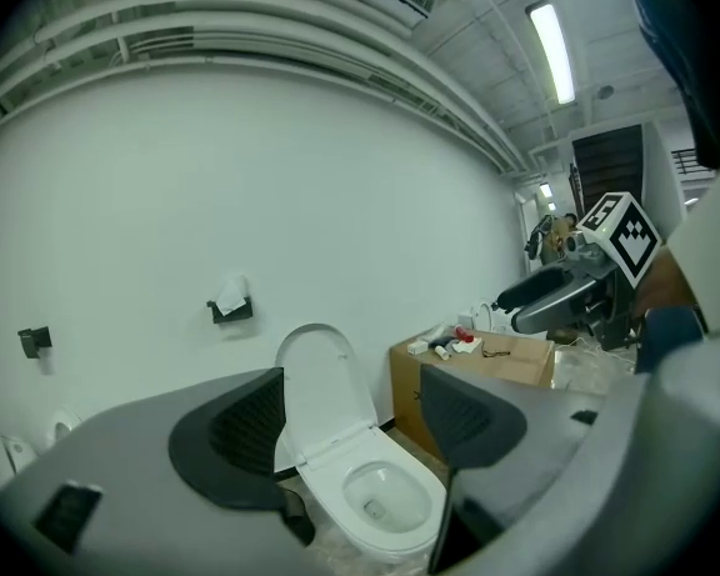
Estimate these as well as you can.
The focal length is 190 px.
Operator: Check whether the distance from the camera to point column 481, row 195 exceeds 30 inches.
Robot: yes
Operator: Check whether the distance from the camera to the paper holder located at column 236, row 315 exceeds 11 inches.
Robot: yes
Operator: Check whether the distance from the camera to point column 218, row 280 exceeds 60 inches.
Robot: no
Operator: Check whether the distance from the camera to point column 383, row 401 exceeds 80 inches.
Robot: no
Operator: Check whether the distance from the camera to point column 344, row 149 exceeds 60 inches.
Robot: no
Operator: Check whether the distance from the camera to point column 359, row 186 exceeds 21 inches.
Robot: yes
